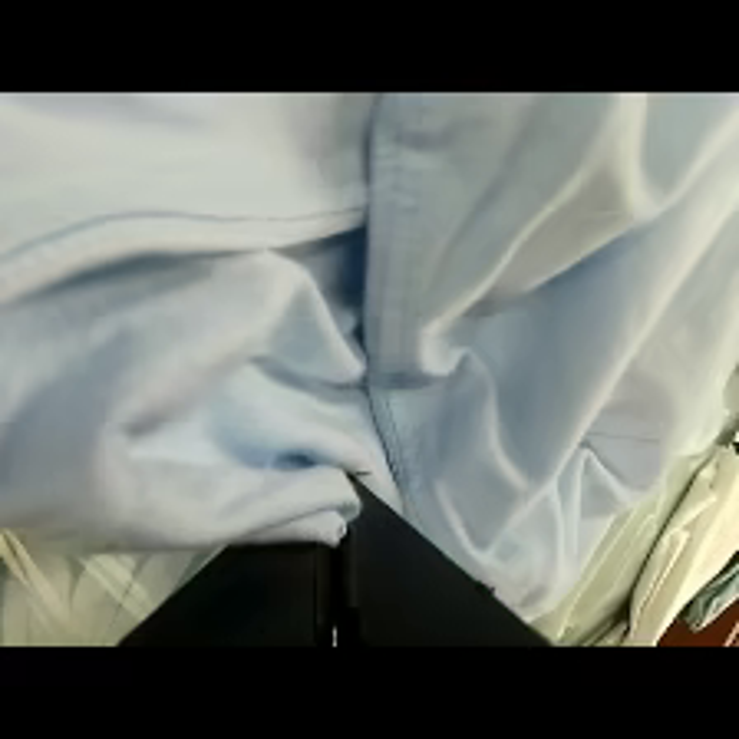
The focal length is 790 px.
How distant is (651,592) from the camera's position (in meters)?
0.77

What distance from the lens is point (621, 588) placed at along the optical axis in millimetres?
717

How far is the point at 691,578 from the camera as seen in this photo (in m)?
0.80

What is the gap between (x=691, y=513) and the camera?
2.422 ft

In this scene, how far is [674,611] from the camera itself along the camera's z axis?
808 millimetres

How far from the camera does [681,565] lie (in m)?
0.78
